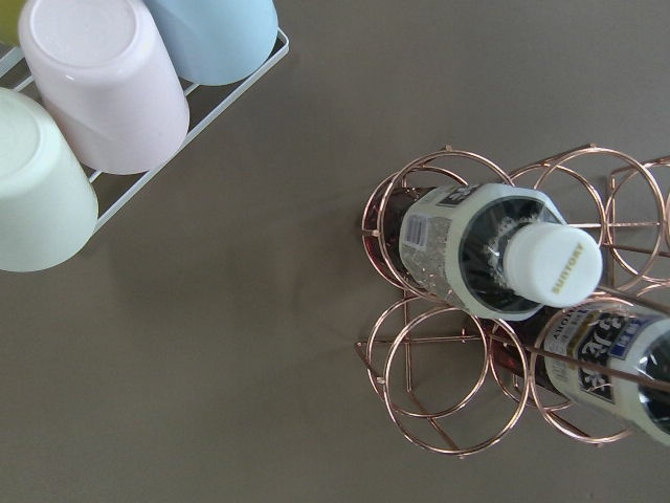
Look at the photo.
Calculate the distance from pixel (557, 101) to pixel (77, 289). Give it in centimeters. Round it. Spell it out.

forty-four centimetres

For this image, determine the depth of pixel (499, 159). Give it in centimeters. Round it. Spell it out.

forty-three centimetres

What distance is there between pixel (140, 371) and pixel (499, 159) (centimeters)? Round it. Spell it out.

thirty-five centimetres

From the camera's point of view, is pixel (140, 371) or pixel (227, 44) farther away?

pixel (140, 371)

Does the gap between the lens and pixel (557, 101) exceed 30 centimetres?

yep

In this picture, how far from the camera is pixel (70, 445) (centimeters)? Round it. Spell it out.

thirty-nine centimetres

